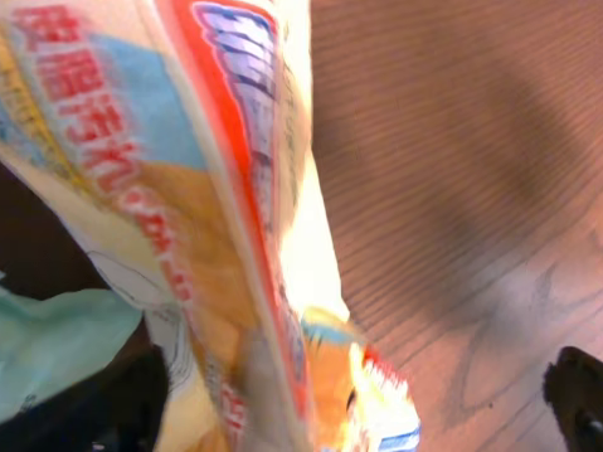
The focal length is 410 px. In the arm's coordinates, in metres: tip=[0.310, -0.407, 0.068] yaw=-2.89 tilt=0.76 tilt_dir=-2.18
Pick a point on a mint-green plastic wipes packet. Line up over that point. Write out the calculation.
Mint-green plastic wipes packet: pixel (33, 345)
Going straight down, the gripper lands at: (241, 316)
Gap right in the image ~ -0.061 m
Gap up in the image ~ 0.002 m
Image right, in the arm's axes = (cos(yaw), sin(yaw)) = (cos(-2.89), sin(-2.89)) = (-0.969, -0.249)
Image up, in the arm's axes = (-sin(yaw), cos(yaw)) = (0.249, -0.969)
Move = gap right * image right + gap up * image up = -0.061 * (-0.969, -0.249) + 0.002 * (0.249, -0.969) = (0.060, 0.013) m
New position = tip + move = (0.310, -0.407) + (0.060, 0.013) = (0.370, -0.394) m
Length of the move = sqrt(0.060**2 + 0.013**2) = 0.061 m
Already lined up (within 0.02 m)? 0.061 >= 0.02, so no
